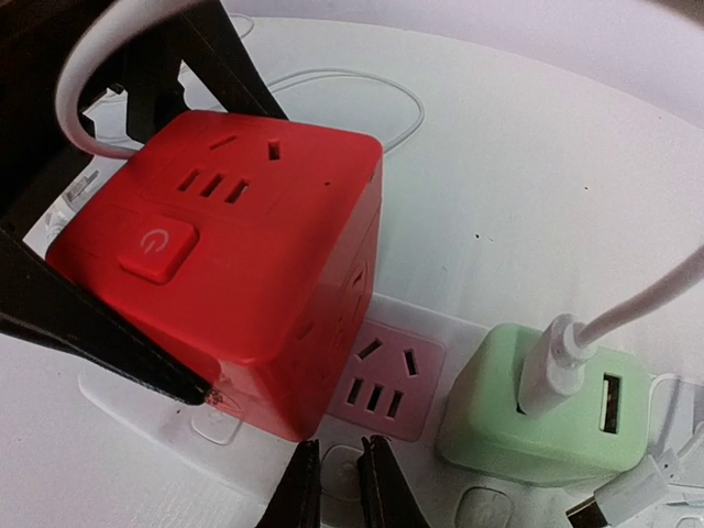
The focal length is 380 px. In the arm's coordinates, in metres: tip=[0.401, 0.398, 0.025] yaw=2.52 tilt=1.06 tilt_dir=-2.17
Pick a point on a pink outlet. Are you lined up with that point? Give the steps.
Pink outlet: pixel (385, 380)
Going straight down, the gripper lands at: (342, 458)
Error right in the picture ≈ 0.013 m
Error up in the picture ≈ 0.024 m
Picture right, in the arm's axes = (cos(yaw), sin(yaw)) = (cos(2.52), sin(2.52)) = (-0.813, 0.582)
Picture up, in the arm's axes = (-sin(yaw), cos(yaw)) = (-0.582, -0.813)
Move = error right * picture right + error up * picture up = 0.013 * (-0.813, 0.582) + 0.024 * (-0.582, -0.813) = (-0.025, -0.012) m
New position = tip + move = (0.401, 0.398) + (-0.025, -0.012) = (0.376, 0.386) m
Distance to move = sqrt((-0.025)^2 + (-0.012)^2) = 0.028 m
Lined up (within 0.02 m)? 0.028 >= 0.02, so no
